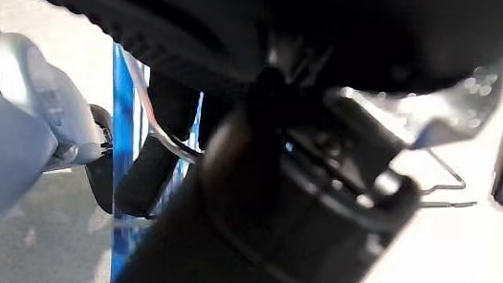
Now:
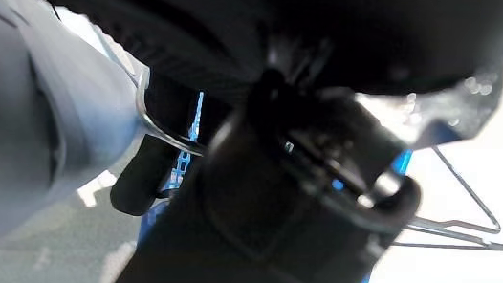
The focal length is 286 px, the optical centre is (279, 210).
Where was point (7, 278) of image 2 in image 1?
out of view
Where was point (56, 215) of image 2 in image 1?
out of view
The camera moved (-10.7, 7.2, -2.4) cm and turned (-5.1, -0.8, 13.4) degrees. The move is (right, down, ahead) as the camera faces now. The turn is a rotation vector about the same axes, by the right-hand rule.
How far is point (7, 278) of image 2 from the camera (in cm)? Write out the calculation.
Match in image 1: out of view, so can't triangulate
Depth by eye ≈ 44.3 cm
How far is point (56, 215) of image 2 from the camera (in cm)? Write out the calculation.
Match in image 1: out of view, so can't triangulate
Depth by eye ≈ 45.9 cm
